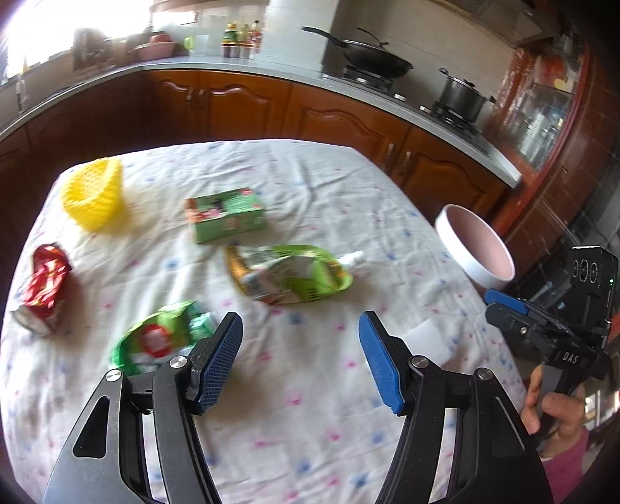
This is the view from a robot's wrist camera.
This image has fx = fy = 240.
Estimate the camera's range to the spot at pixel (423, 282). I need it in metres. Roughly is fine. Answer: 0.28 metres.
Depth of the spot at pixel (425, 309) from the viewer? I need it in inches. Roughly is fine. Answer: 10 inches.
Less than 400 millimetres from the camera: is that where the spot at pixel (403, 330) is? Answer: Yes.
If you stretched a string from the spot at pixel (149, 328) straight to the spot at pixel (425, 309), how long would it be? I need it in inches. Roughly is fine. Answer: 11 inches.
